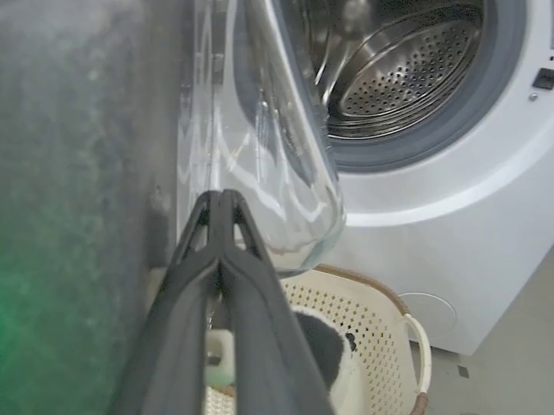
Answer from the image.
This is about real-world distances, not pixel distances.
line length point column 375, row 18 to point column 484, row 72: 14.0 centimeters
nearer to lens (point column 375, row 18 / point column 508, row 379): point column 375, row 18
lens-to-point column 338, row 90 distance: 51.3 centimeters
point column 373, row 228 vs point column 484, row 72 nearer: point column 484, row 72
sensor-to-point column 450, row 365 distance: 69.3 centimeters
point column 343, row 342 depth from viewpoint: 54.1 centimeters
